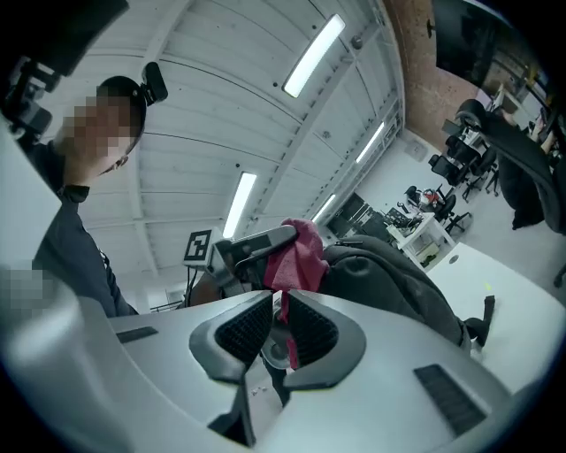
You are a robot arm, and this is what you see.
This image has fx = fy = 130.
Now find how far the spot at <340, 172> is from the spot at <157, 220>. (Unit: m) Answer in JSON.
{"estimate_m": 4.31}

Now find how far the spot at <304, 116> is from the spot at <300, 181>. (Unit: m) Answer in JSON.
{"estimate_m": 1.43}

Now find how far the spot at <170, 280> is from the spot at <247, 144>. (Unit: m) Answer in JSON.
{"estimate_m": 3.18}

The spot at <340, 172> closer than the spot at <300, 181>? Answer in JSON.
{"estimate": false}

